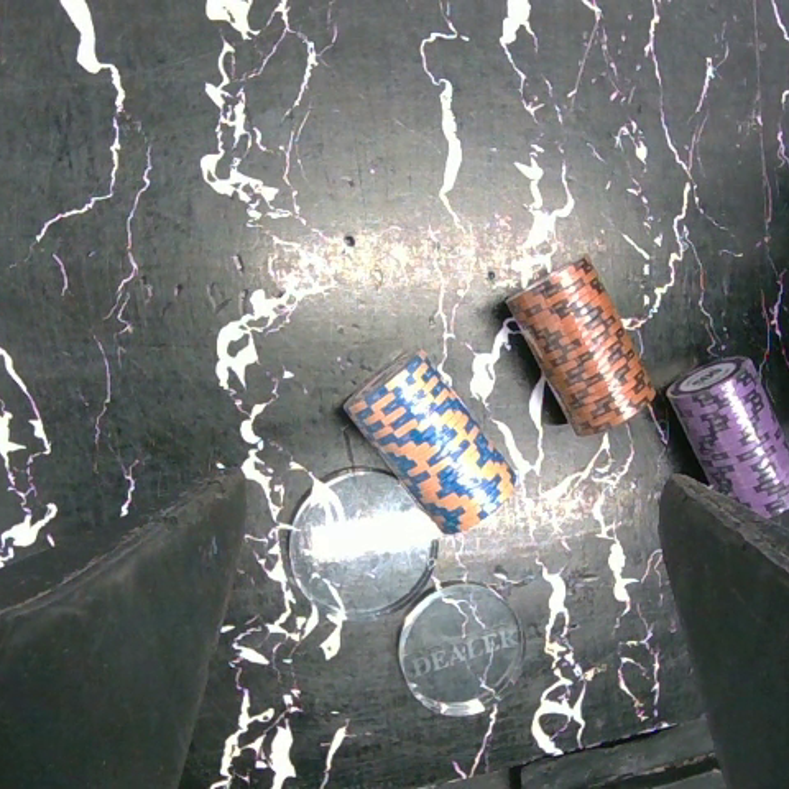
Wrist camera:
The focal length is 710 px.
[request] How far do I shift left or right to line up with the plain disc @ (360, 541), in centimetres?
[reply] left: 4.1 cm
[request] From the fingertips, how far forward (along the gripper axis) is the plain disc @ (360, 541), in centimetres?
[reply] 6.8 cm
